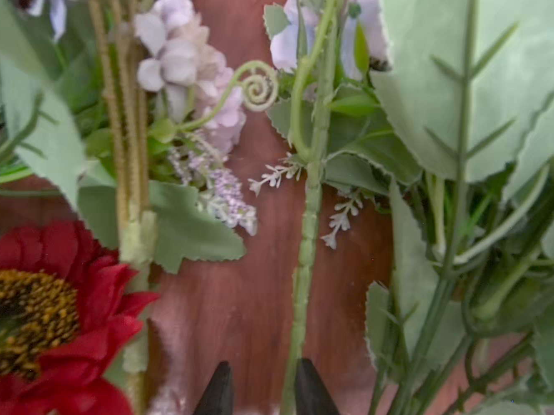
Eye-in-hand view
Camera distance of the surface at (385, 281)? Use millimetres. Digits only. 124
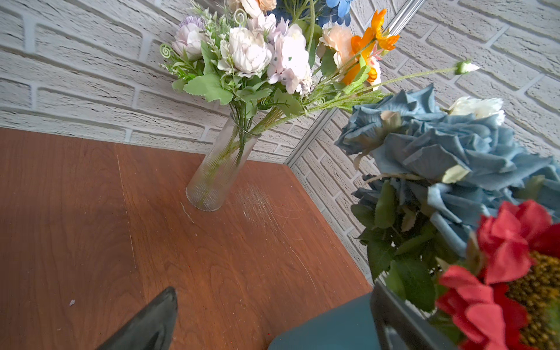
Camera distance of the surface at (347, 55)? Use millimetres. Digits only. 306
